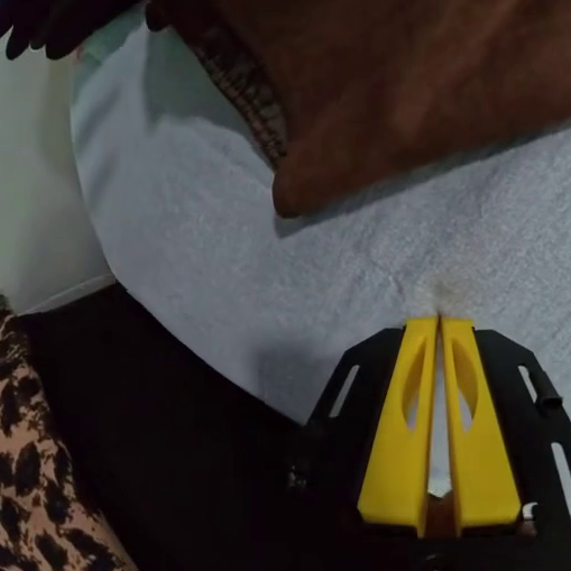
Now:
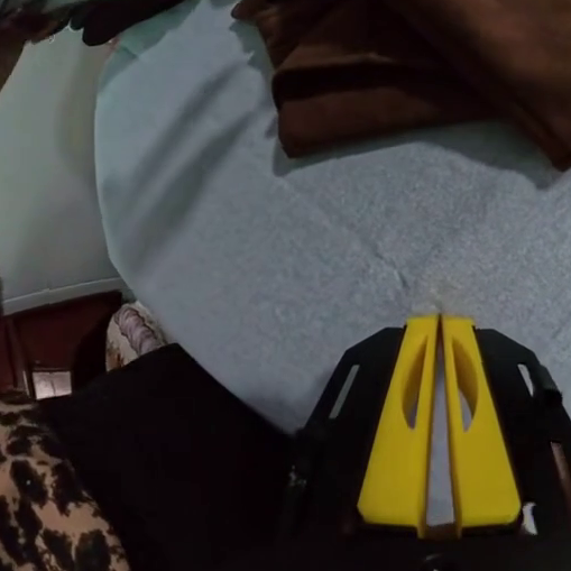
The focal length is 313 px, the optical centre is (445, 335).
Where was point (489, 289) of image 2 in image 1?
[487, 293]
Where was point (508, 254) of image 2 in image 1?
[505, 256]
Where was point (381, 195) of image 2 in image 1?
[370, 199]
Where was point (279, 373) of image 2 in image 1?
[288, 373]
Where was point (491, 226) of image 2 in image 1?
[487, 227]
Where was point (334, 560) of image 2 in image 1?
on the gripper
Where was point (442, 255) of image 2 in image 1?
[437, 259]
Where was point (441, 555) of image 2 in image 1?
on the gripper
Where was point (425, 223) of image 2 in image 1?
[417, 227]
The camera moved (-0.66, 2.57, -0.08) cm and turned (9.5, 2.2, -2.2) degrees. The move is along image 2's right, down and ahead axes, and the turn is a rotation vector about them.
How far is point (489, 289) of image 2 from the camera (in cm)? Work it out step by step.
Same point in image 1: (487, 293)
Lens distortion: small
Corrected for the turn = (487, 293) rotated by (-9.5, -2.2, 2.2) degrees = (475, 347)
Disparity in y = 347 - 289 = 58 px
Pixels from centre = 347 - 335 = 12 px
Depth = (focal length * move down - pixels from centre * move ahead) / disparity = (313 * 2.57 - 12 * (-0.08)) / 58 = (804.41 - (-0.96)) / 58 = 805.37 / 58 = 13.9 cm
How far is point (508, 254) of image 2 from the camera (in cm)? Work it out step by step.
Same point in image 1: (505, 256)
Lens distortion: small
Corrected for the turn = (505, 256) rotated by (-9.5, -2.2, 2.2) degrees = (493, 312)
Disparity in y = 312 - 254 = 58 px
Pixels from centre = 312 - 335 = -23 px
Depth = (focal length * move down - pixels from centre * move ahead) / disparity = (313 * 2.57 - (-23) * (-0.08)) / 58 = (804.41 - 1.84) / 58 = 802.57 / 58 = 13.8 cm
